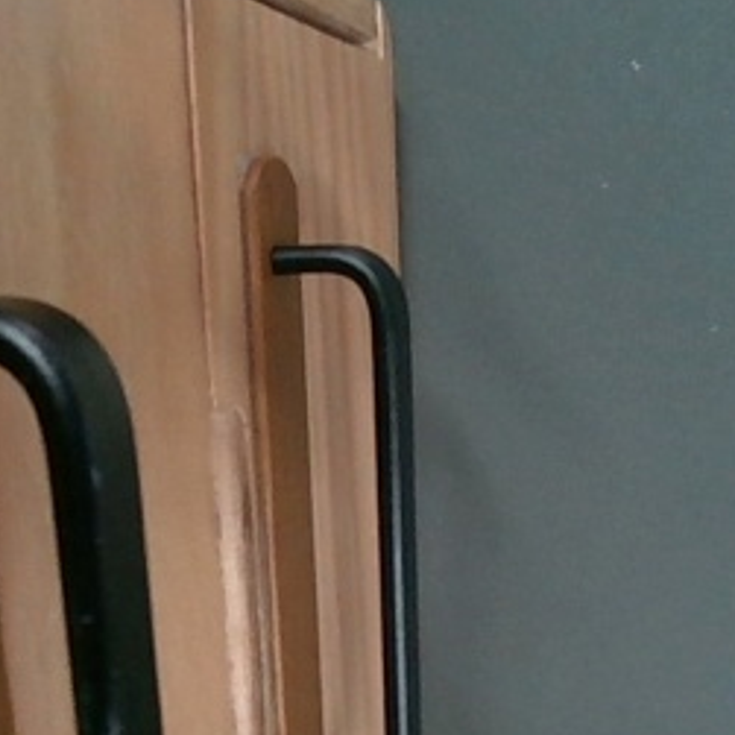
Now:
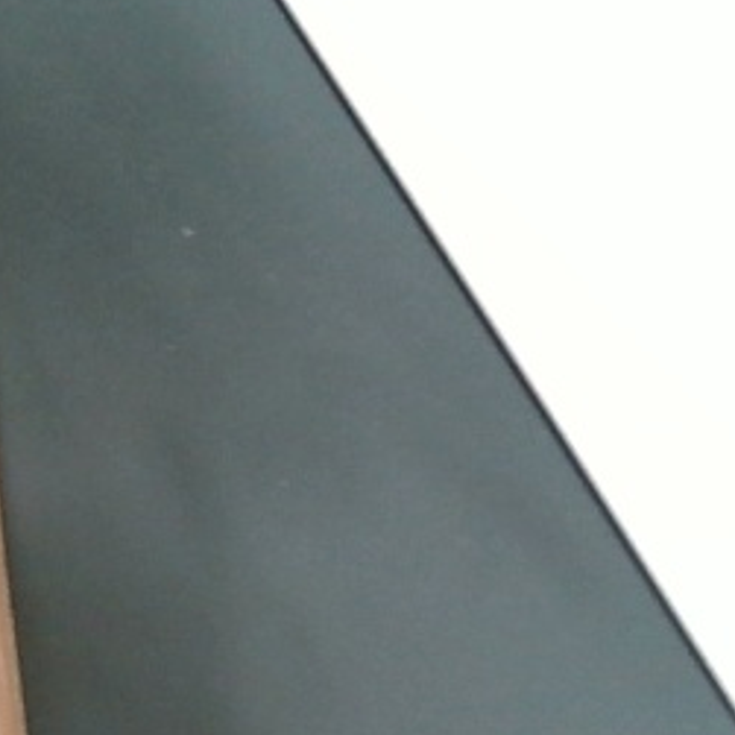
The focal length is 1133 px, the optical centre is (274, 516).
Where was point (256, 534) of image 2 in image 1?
[678, 381]
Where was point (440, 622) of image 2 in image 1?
out of view
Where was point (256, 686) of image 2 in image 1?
[660, 534]
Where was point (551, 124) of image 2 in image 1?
out of view
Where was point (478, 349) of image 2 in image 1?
out of view
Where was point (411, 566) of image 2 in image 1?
out of view
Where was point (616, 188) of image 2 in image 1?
out of view
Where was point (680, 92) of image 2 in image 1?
out of view
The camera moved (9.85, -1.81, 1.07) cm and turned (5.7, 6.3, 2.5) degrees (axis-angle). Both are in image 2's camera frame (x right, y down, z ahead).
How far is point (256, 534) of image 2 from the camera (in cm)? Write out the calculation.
Match in image 1: (678, 381)
Lens distortion: small
With the camera's turn undone = (678, 381) rotated by (-5.7, -6.3, -2.5) degrees = (536, 483)
Disparity in x = 536 − 256 = 280 px
Pixels from centre = 536 − 274 = 262 px
Depth = (focal length × move right − pixels from centre × move ahead) / disparity = (1133 × 9.85 − 262 × 1.07) / 280 = (11160.05 − 280.34) / 280 = 10879.71 / 280 = 38.9 cm
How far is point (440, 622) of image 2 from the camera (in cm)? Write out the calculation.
Match in image 1: out of view, so can't triangulate
Depth by eye ≈ 37.2 cm
